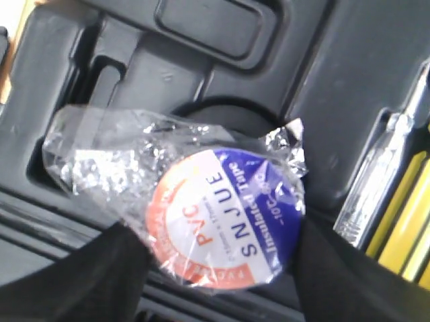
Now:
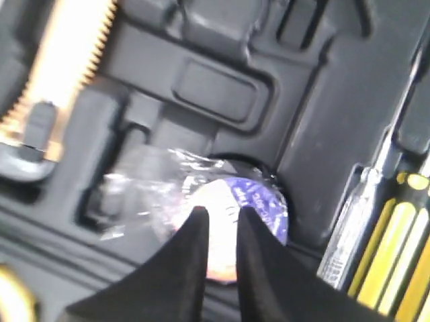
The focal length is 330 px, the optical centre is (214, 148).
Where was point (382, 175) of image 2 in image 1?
[414, 123]
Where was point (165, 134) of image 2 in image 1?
[145, 70]
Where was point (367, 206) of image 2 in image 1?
[394, 161]
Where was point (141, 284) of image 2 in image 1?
on the gripper
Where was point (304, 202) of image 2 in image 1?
[317, 157]
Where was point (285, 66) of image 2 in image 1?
out of view
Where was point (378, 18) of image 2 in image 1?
out of view
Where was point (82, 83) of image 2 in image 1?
[37, 3]
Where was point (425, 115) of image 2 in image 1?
out of view
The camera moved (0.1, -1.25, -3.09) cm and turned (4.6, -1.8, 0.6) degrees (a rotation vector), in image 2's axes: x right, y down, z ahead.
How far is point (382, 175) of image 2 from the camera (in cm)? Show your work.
Match in image 1: (414, 123)
Lens distortion: small
Without the rotation = (414, 123) rotated by (-4.6, 1.8, -0.6) degrees = (428, 147)
Parallax in x = 428 - 382 = 46 px
Pixels from centre = 428 - 214 = 214 px
Depth = (focal length * move right - pixels from centre * move ahead) / parallax = (330 * 0.1 - 214 * (-3.09)) / 46 = (33 - (-661.26)) / 46 = 694.26 / 46 = 15.1 cm
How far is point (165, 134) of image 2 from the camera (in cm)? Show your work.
Match in image 1: (145, 70)
Lens distortion: small
Without the rotation = (145, 70) rotated by (-4.6, 1.8, -0.6) degrees = (156, 99)
Parallax in y = 99 - 134 = -35 px
Pixels from centre = 99 - 148 = -49 px
Depth = (focal length * move down - pixels from centre * move ahead) / parallax = (330 * (-1.25) - (-49) * (-3.09)) / (-35) = (-412.5 - 151.41) / (-35) = -563.91 / (-35) = 16.1 cm
